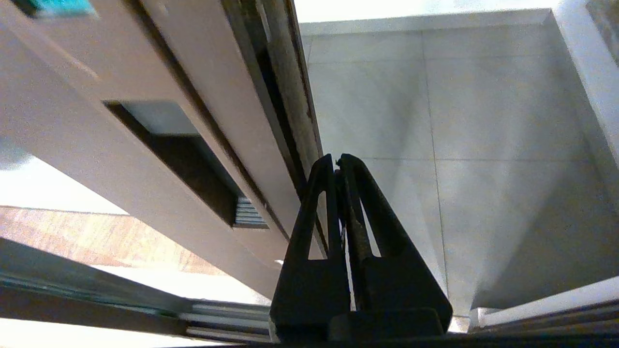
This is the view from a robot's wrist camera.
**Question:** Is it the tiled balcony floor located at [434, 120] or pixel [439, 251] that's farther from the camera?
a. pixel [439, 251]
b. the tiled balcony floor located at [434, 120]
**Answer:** b.

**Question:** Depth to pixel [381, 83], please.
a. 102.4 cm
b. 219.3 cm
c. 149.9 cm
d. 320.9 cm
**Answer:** c.

